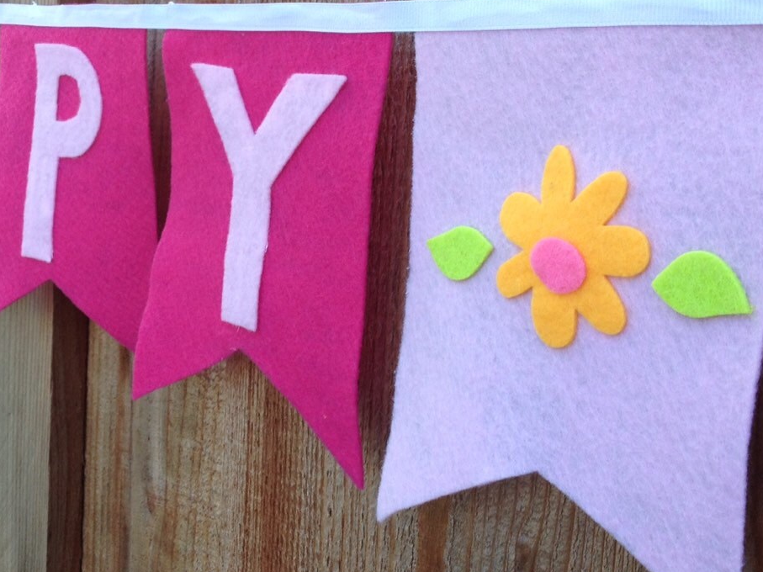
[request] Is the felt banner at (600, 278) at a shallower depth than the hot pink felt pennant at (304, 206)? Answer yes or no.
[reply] Yes.
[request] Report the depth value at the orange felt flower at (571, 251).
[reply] Around 43.0 centimetres.
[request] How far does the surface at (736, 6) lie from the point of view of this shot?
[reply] 40.1 centimetres from the camera.
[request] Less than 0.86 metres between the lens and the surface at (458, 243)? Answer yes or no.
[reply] Yes.
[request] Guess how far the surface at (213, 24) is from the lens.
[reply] The surface at (213, 24) sits about 53.2 centimetres away.
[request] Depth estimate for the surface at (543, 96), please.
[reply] The depth is 44.3 centimetres.
